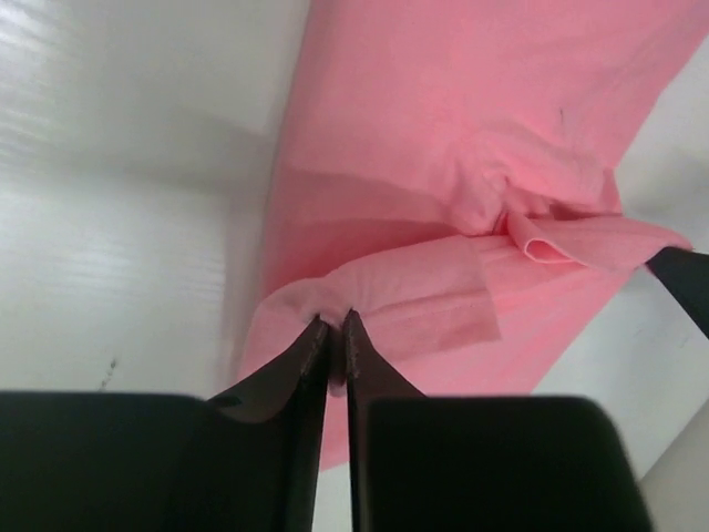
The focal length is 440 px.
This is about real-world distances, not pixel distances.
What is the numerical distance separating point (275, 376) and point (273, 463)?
3.7cm

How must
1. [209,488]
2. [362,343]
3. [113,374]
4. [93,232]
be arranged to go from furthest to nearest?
[113,374], [93,232], [362,343], [209,488]

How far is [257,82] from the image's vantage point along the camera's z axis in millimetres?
150

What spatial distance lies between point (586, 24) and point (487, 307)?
0.458ft

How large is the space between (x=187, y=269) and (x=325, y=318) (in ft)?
0.221

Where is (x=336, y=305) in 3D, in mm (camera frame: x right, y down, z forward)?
(-7, 13, 163)

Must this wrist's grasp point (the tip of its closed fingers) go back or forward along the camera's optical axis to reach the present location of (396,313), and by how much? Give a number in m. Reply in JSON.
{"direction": "forward", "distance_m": 0.049}

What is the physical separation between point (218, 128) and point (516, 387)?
27.8 cm

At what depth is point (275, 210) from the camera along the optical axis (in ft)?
0.577

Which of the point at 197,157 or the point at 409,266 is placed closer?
the point at 197,157

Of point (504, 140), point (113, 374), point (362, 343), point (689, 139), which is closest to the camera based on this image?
point (362, 343)

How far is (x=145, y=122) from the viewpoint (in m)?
0.141

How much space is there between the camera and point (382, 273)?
0.190 m

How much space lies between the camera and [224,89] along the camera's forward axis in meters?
0.146

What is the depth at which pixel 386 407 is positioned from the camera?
0.112 feet

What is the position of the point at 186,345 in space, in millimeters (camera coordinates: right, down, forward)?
(-73, 33, 189)

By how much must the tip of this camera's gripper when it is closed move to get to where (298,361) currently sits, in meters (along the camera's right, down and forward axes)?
(-0.007, 0.004, -0.051)

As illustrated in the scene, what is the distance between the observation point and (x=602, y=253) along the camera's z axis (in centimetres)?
22.9

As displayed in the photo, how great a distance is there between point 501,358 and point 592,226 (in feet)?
0.341

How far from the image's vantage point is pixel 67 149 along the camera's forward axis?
0.442 ft

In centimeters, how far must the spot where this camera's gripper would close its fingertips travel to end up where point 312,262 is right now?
5.0

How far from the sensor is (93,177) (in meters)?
0.142

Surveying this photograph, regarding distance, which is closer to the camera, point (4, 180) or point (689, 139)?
point (4, 180)

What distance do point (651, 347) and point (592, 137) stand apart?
0.305 meters

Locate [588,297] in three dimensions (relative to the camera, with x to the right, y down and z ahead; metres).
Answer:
(0.149, 0.018, 0.276)

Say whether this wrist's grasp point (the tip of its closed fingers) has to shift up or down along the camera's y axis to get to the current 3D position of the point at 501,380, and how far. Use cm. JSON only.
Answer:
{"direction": "down", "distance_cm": 6.1}

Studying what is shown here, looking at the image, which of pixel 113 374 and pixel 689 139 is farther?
pixel 689 139
